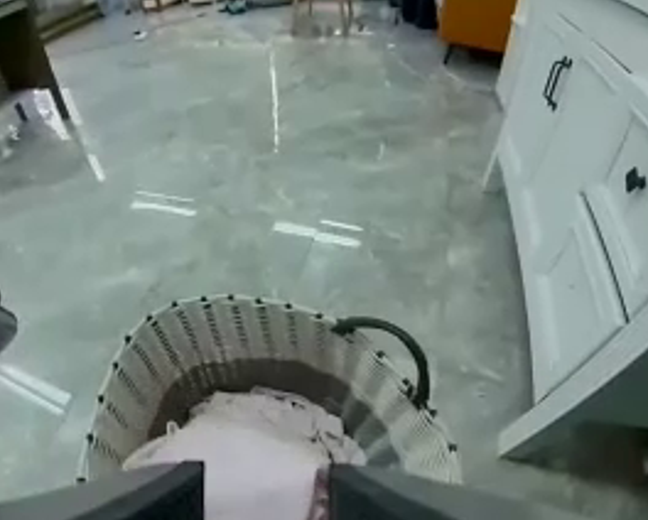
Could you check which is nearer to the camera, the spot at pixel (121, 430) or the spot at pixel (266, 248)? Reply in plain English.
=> Looks like the spot at pixel (121, 430).
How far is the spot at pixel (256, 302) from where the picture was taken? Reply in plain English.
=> Estimated at 18.0 inches.
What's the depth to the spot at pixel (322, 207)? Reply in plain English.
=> Roughly 48.4 inches from the viewpoint.
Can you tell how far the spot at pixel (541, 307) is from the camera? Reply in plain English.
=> Approximately 28.3 inches.
